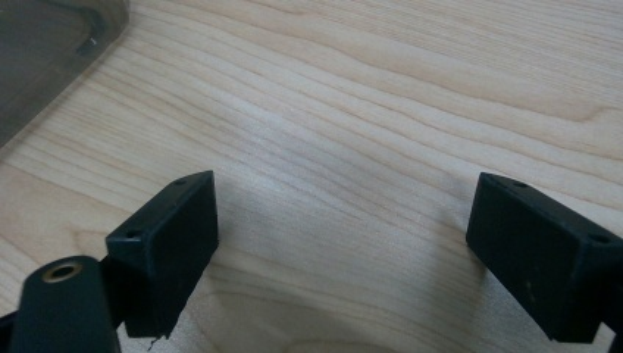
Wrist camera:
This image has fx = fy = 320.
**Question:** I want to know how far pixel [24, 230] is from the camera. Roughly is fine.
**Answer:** 10 cm from the camera.

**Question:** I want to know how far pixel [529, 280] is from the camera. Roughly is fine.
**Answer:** 7 cm from the camera.

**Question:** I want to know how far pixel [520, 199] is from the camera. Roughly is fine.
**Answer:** 7 cm from the camera.

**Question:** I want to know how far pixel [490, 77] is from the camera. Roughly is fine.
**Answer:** 13 cm from the camera.

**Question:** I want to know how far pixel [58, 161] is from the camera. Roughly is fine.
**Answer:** 12 cm from the camera.

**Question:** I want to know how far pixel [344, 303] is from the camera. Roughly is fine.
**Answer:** 9 cm from the camera.

